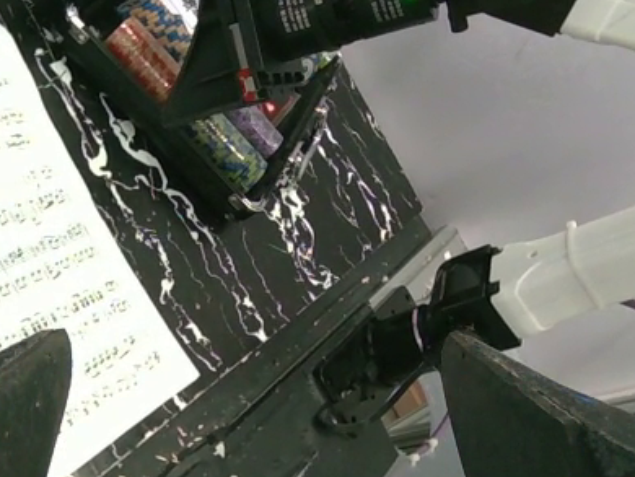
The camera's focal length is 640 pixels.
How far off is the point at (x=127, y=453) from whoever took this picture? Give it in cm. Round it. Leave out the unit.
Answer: 38
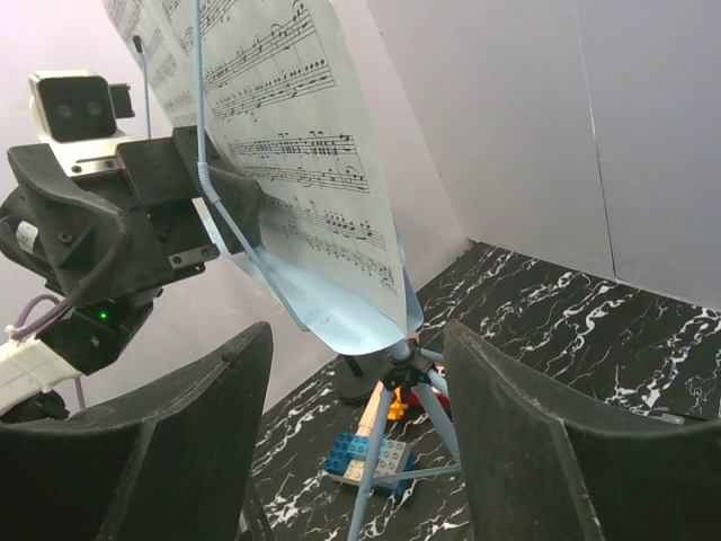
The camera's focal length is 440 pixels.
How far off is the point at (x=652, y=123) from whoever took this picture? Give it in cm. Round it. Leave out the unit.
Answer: 56
